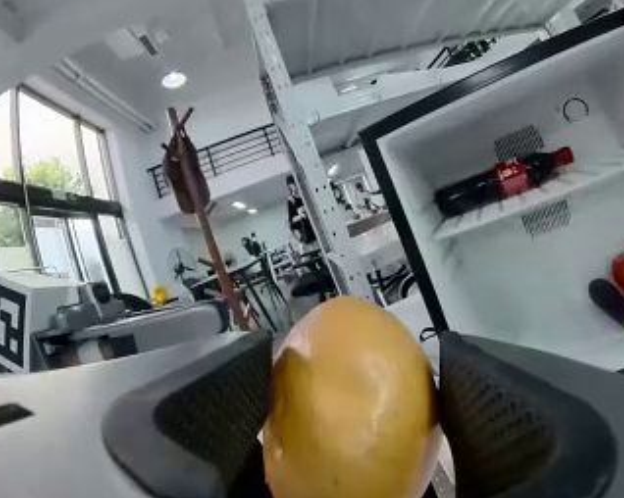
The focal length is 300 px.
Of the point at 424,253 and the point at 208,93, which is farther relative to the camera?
the point at 208,93

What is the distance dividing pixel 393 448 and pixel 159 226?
7395 millimetres

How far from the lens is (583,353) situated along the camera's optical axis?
1.123 ft

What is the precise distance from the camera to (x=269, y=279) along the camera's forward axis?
4801 millimetres

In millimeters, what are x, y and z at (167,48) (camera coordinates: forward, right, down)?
(4088, -2554, -3225)

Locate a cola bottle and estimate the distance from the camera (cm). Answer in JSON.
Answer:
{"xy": [505, 179], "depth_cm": 39.6}

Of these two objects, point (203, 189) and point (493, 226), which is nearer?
point (493, 226)

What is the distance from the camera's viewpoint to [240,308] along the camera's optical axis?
1007mm

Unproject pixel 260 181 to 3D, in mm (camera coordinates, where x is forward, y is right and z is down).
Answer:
(6023, -1094, -1370)

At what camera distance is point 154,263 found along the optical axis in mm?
6330

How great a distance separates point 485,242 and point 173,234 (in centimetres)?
725.9

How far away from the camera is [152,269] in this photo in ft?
20.659

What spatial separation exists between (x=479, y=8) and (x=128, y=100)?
6.602 metres

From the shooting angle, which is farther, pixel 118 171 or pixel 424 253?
pixel 118 171

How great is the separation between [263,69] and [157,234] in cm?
628.5

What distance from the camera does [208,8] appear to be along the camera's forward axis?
3.452m

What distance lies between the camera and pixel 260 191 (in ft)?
20.268

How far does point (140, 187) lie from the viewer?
623.8 cm
